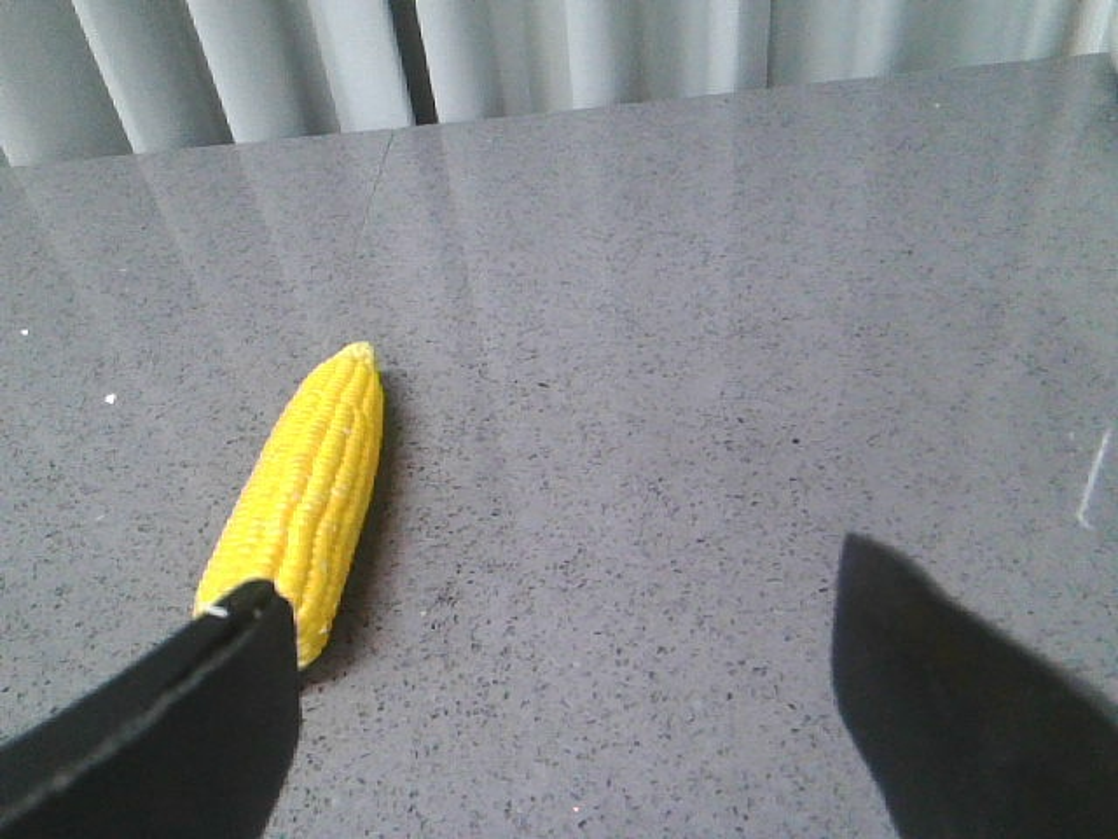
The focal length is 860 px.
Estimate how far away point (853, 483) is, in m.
0.36
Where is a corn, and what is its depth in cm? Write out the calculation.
Position in the image: (292, 528)
Opposite edges: (253, 468), (361, 518)
Apparent span = sqrt((361 - 253)^2 + (518 - 468)^2) = 119 px
Physical span ≈ 4.6 cm
Distance = focal length * physical span / apparent span = 860 * 4.6 / 119 = 33.2 cm
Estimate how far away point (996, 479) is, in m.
0.36
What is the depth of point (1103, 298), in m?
0.45
